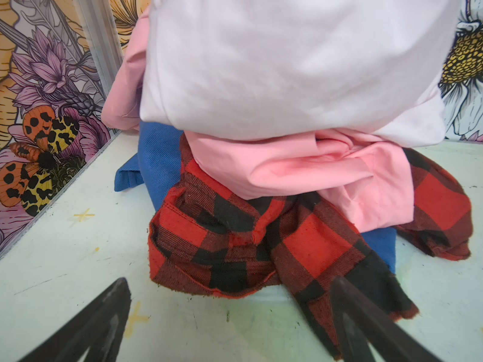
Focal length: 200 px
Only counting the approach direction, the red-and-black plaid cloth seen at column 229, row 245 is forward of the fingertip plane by 0.061 m.
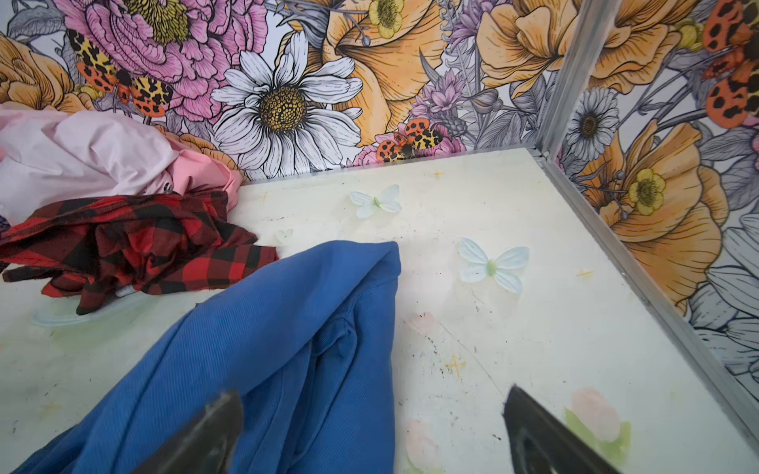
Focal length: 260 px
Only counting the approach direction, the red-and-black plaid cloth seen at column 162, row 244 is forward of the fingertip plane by 0.301 m.
